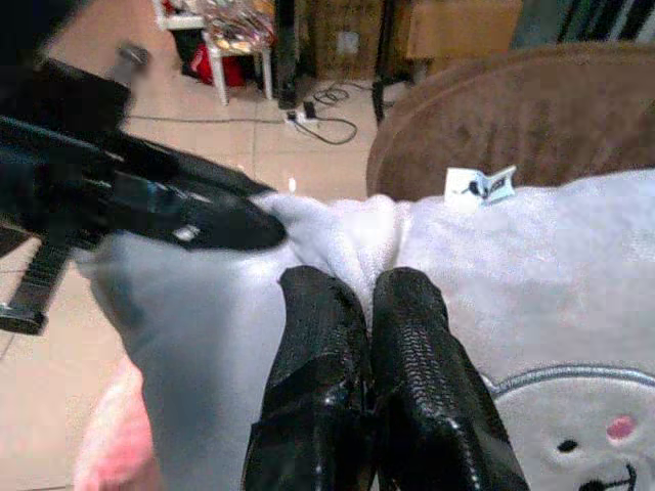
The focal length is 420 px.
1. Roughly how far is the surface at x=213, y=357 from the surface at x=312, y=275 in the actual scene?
roughly 57 mm
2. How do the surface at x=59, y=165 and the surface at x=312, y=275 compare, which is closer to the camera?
the surface at x=312, y=275
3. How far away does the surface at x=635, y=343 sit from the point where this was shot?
roughly 120 mm
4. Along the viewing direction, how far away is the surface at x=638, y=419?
roughly 125 mm
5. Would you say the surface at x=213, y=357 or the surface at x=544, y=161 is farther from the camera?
the surface at x=544, y=161
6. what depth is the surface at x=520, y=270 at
roughly 118 mm
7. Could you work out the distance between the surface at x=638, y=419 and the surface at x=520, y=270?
roughly 60 mm
